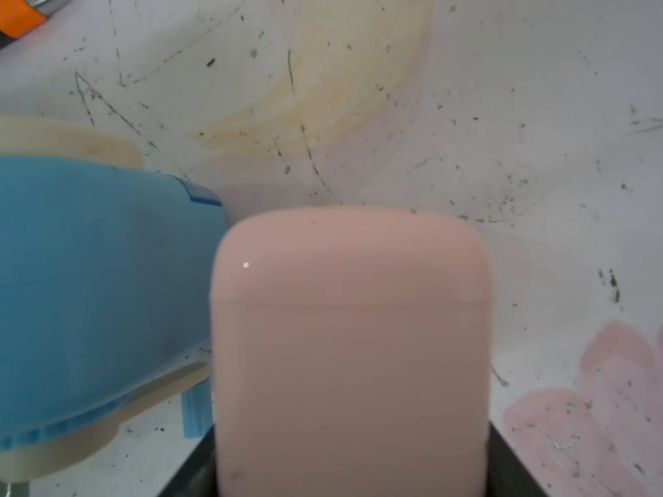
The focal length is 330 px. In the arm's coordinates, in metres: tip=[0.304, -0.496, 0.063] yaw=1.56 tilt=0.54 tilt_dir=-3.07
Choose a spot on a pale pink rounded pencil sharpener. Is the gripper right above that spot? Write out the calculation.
Pale pink rounded pencil sharpener: at (309, 440)
Spot straight below the gripper: (356, 353)
Error right in the picture ≈ -0.006 m
Error up in the picture ≈ 0.010 m (measured parallel to the ground, though from here the point appears below the landing spot)
Picture right, in the arm's axes = (cos(yaw), sin(yaw)) = (cos(1.56), sin(1.56)) = (0.011, 1.000)
Picture up, in the arm's axes = (-sin(yaw), cos(yaw)) = (-1.000, 0.011)
Move = error right * picture right + error up * picture up = -0.006 * (0.011, 1.000) + 0.010 * (-1.000, 0.011) = (-0.010, -0.006) m
New position = tip + move = (0.304, -0.496) + (-0.010, -0.006) = (0.294, -0.502) m
Distance to move = sqrt((-0.010)^2 + (-0.006)^2) = 0.012 m
Lined up (within 0.02 m)? 0.012 < 0.02, so yes
